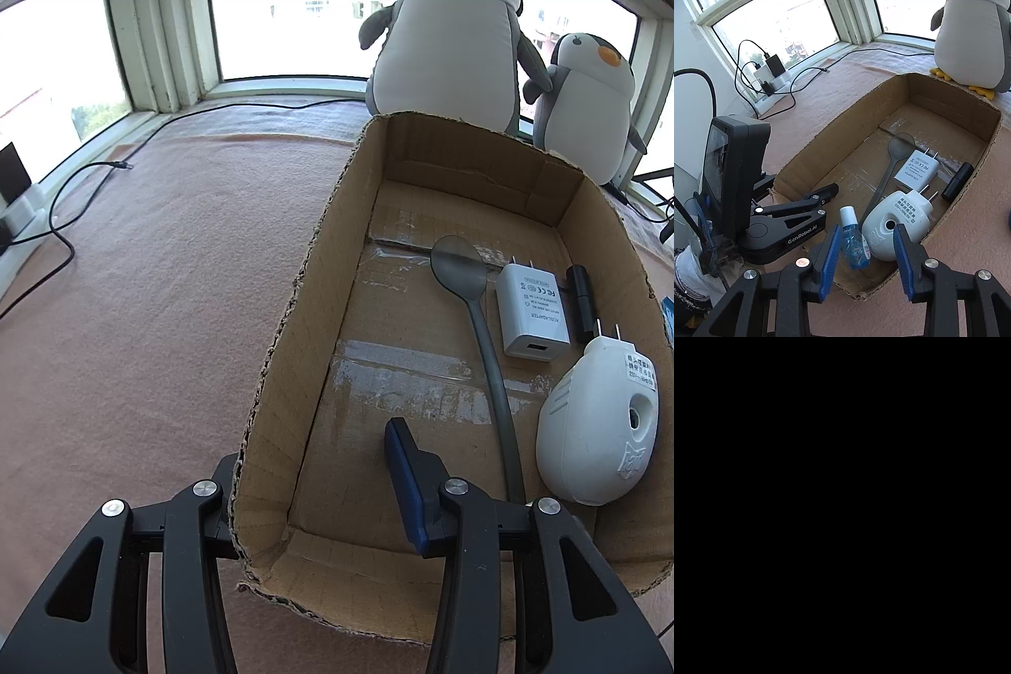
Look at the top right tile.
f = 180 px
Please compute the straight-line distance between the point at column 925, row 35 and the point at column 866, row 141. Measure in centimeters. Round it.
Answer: 44 centimeters
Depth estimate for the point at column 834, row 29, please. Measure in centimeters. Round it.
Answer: 51 centimeters
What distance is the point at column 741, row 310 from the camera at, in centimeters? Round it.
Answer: 4 centimeters
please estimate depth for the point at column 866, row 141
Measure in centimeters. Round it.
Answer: 27 centimeters
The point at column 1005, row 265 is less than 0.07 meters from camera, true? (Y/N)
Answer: N
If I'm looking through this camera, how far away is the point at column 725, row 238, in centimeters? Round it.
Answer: 10 centimeters
